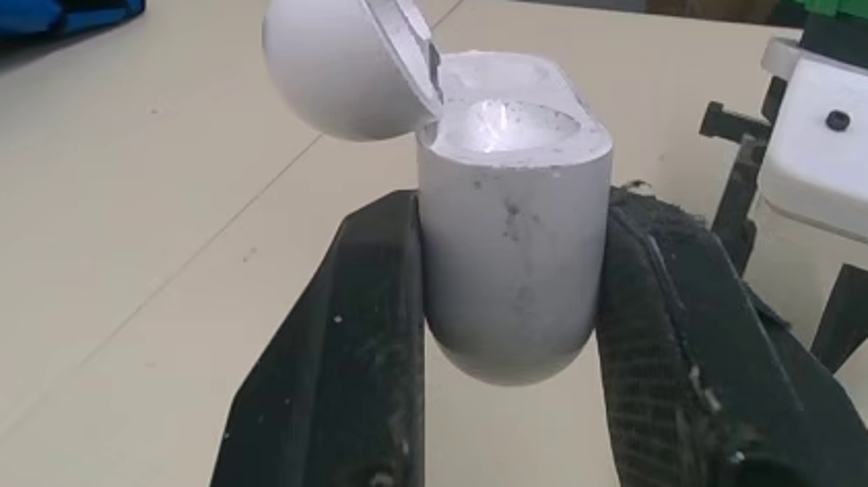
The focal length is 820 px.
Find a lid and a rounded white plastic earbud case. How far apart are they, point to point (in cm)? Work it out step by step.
Lid: at (347, 38), depth ~ 8.2 cm
Rounded white plastic earbud case: at (512, 145), depth ~ 8.2 cm
Difference across the image ~ 2.0 cm
Depth difference = 8.2 - 8.2 = 0.0 cm
Straight-line distance = sqrt(difference across the image**2 + depth difference**2) = sqrt(2.0**2 + 0.0**2) = 2.0 cm
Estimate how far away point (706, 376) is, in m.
0.063
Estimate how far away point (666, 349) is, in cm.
6.7
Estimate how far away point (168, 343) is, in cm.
31.6
